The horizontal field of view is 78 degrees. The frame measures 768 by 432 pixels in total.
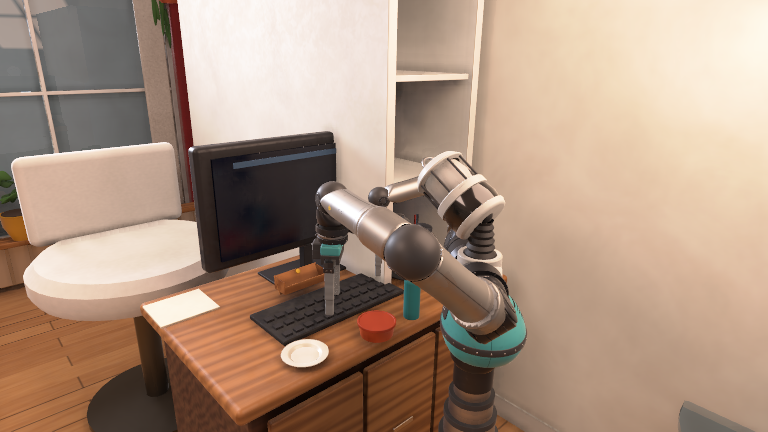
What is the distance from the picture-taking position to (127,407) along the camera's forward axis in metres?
2.214

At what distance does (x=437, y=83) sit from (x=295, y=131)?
0.637 m

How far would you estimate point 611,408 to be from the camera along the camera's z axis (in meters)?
1.841

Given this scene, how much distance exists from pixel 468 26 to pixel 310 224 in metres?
0.981

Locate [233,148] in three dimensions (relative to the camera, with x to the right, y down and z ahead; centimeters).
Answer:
(-50.0, -22.4, 159.0)

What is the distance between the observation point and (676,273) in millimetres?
1570

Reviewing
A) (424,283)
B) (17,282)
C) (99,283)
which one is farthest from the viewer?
(17,282)

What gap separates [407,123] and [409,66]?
24.9 centimetres

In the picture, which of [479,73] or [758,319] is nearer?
[758,319]

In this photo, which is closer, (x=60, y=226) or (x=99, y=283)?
(x=99, y=283)

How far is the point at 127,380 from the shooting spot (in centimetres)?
240.3

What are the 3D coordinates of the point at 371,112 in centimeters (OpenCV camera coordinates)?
(-4.4, -36.2, 167.4)

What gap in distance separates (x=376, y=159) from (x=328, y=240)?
0.784 m

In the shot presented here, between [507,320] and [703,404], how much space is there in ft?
3.776

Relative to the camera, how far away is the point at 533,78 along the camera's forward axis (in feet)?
5.882

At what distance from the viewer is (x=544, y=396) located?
2.059 m

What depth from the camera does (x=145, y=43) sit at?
361.7 cm

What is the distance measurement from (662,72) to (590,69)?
0.746 ft

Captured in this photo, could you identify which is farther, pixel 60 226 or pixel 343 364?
pixel 60 226

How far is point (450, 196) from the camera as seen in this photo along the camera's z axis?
1062 mm

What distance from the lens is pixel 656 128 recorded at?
1.523 meters

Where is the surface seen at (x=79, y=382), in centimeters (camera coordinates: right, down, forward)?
(-155.2, 84.9, 243.9)

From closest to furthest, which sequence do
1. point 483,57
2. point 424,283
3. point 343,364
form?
point 424,283
point 343,364
point 483,57
